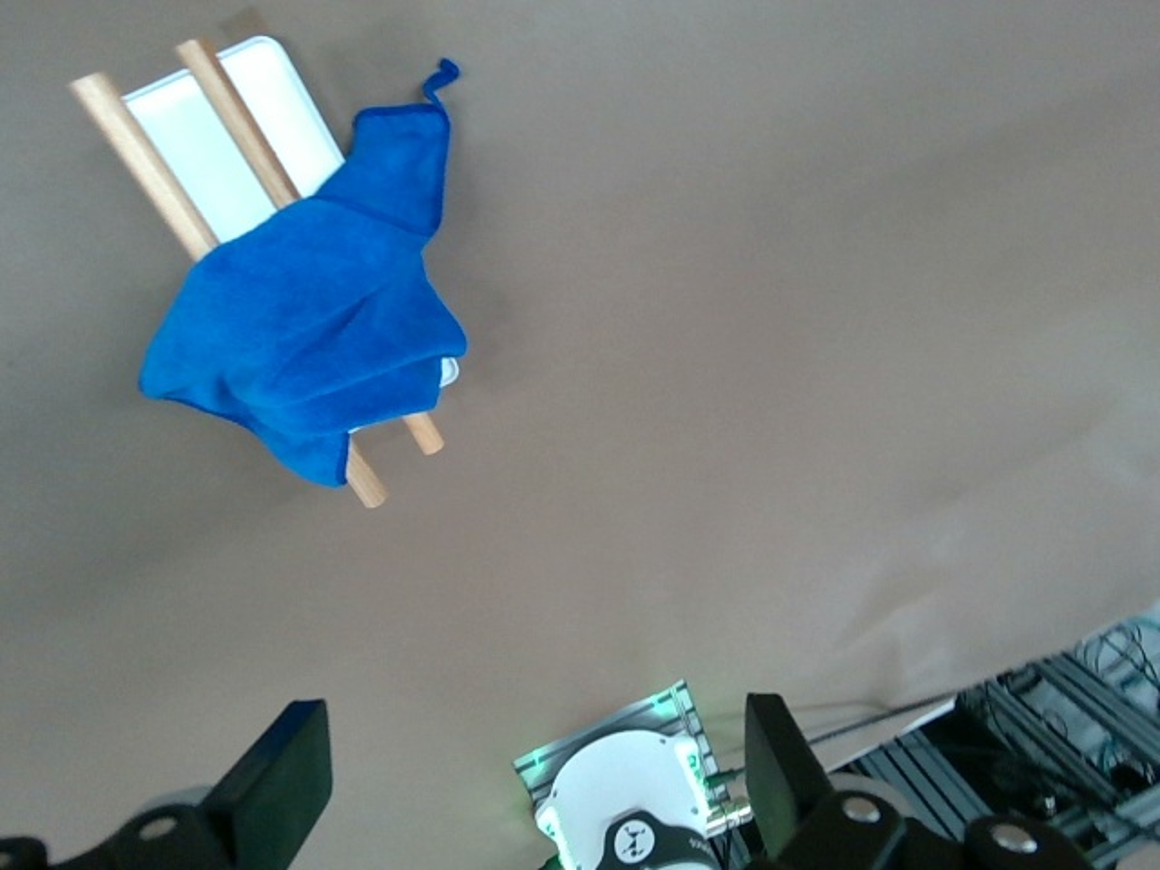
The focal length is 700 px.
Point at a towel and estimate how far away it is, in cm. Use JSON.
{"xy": [309, 334], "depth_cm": 35.7}
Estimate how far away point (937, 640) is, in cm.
80.7
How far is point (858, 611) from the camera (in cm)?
74.9
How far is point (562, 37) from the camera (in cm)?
44.9
